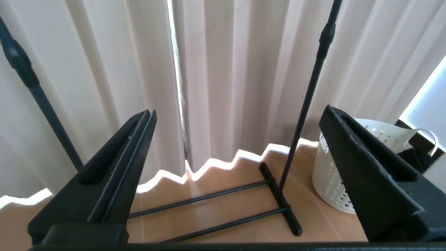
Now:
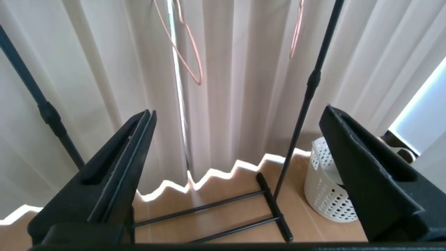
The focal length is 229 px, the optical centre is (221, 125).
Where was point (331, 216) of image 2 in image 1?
[343, 206]
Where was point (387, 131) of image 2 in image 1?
[397, 120]
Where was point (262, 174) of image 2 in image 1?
[266, 164]
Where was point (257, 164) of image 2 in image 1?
[260, 154]
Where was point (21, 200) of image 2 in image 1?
[1, 188]
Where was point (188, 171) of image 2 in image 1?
[186, 161]
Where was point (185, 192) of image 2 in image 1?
[183, 182]
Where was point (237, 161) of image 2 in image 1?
[238, 151]
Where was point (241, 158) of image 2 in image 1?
[243, 148]
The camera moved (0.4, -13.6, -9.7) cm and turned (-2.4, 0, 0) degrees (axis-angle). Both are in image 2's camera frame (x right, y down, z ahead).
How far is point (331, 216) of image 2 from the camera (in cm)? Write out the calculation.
Same point in image 1: (343, 206)
Lens distortion: small
With the camera's turn undone = (343, 206) rotated by (2.4, 0, 0) degrees = (341, 195)
Disparity in y = 195 - 216 = -21 px
Pixels from centre = 195 - 125 = 70 px
Depth = (focal length * move down - pixels from centre * move ahead) / disparity = (229 * (-13.6) - 70 * (-9.7)) / (-21) = (-3114.4 - (-679)) / (-21) = -2435.4 / (-21) = 116.0 cm
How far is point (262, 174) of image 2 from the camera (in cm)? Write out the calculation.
Same point in image 1: (266, 164)
Lens distortion: small
With the camera's turn undone = (266, 164) rotated by (2.4, 0, 0) degrees = (266, 154)
Disparity in y = 154 - 174 = -20 px
Pixels from centre = 154 - 125 = 29 px
Depth = (focal length * move down - pixels from centre * move ahead) / disparity = (229 * (-13.6) - 29 * (-9.7)) / (-20) = (-3114.4 - (-281.3)) / (-20) = -2833.1 / (-20) = 141.7 cm
